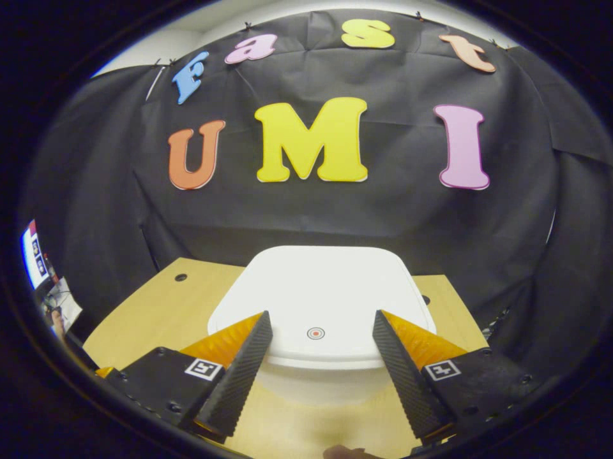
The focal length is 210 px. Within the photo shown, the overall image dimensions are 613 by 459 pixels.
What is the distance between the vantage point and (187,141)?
2.091 ft

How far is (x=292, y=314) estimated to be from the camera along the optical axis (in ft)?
0.53

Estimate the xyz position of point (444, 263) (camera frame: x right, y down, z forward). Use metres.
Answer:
(0.477, 0.133, 0.581)

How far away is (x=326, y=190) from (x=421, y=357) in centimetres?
56.4

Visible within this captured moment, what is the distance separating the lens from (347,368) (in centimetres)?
11.0

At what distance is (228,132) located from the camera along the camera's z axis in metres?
0.60

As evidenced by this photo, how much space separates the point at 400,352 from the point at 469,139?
25.65 inches

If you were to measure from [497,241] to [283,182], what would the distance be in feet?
2.54

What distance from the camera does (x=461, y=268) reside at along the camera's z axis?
0.56 meters

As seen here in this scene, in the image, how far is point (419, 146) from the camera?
47.2 centimetres

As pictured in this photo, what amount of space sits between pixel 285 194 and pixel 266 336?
549 millimetres

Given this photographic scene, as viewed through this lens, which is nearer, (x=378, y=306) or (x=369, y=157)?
(x=378, y=306)

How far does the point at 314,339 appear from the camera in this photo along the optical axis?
0.444 feet

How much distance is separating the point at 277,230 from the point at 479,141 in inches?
29.10

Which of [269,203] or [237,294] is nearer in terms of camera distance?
[237,294]

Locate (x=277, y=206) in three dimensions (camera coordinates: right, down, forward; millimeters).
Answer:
(-95, -85, 653)

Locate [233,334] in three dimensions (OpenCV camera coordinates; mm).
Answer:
(-49, 76, 110)

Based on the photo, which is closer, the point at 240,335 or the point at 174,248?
the point at 240,335

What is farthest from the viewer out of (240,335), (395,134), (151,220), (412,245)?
(151,220)

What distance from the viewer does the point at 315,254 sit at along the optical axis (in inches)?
10.67

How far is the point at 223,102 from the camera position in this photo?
56.5 centimetres

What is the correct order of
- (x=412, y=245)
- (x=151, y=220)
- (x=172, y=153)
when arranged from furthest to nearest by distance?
(x=151, y=220)
(x=172, y=153)
(x=412, y=245)

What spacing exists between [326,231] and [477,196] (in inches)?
20.17
